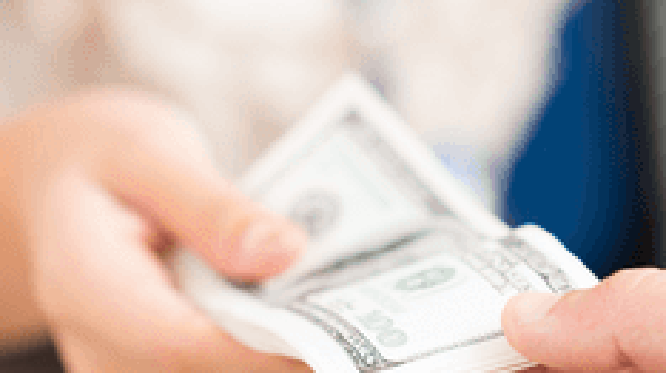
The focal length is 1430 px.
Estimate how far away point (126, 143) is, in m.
0.35
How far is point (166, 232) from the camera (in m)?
0.35
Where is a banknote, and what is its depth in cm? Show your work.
Location: (382, 260)
Edge pixels: (240, 183), (527, 363)
Apparent size = √((527 − 240)² + (363 − 183)²) = 339 px
Real size ≈ 8.0 cm
Distance = focal length × real size ÷ apparent size = 1430 × 8.0 ÷ 339 = 33.7 cm
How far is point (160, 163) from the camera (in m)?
0.34
